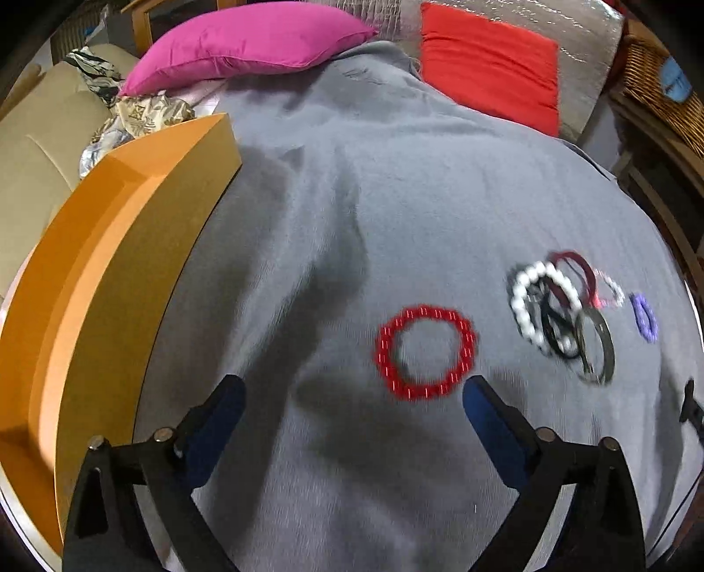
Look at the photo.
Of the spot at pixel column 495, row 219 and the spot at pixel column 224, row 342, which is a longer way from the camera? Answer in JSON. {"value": "spot at pixel column 495, row 219"}
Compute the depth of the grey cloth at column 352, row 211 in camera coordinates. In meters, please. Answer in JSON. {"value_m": 0.20}
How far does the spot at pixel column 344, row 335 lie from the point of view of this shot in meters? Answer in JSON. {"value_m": 0.15}
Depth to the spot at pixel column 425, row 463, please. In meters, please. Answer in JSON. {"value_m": 0.12}
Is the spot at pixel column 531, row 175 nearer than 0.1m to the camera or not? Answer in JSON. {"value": false}
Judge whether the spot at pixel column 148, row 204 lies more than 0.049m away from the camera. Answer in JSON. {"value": true}
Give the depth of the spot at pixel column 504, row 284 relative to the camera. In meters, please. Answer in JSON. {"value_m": 0.17}
